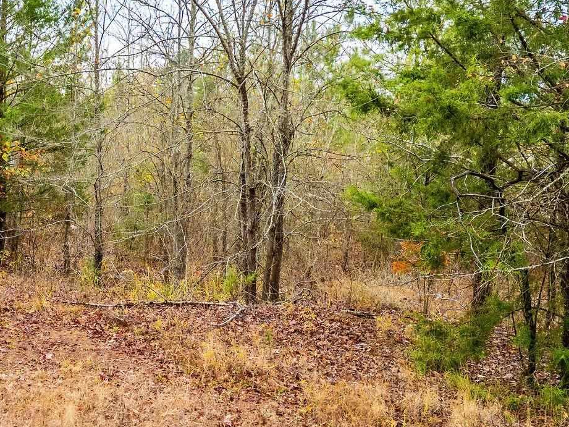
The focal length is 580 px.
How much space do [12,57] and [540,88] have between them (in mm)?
11492

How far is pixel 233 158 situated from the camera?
58.5 feet

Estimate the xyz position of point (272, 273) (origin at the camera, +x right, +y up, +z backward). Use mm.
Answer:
(-293, -1088, -10904)

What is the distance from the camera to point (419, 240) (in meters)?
8.34

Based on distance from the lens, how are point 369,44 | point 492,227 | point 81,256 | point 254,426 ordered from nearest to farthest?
point 254,426 → point 492,227 → point 369,44 → point 81,256

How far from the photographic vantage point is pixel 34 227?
50.3 ft

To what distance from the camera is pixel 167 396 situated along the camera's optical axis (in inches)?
272

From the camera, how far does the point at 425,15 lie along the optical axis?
776 cm

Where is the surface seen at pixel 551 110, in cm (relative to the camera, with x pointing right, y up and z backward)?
(270, 110, -689)

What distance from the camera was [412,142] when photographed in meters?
8.09

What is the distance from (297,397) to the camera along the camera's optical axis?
746cm

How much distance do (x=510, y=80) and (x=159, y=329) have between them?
6.06 metres

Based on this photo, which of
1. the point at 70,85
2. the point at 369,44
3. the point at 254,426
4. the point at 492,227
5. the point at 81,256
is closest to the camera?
the point at 254,426

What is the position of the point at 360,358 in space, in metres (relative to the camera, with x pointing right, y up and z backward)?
(1.03, -2.14, -9.19)

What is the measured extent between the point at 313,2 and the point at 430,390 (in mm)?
6008

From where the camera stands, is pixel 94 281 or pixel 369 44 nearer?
pixel 369 44

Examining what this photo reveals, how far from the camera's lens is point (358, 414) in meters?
7.05

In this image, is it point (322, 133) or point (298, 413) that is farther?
point (322, 133)

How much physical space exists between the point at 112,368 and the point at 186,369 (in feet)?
3.29

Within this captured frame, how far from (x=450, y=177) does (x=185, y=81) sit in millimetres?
8422

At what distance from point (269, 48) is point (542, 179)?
203 inches

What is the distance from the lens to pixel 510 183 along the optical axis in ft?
25.5

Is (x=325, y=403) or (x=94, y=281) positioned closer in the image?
(x=325, y=403)
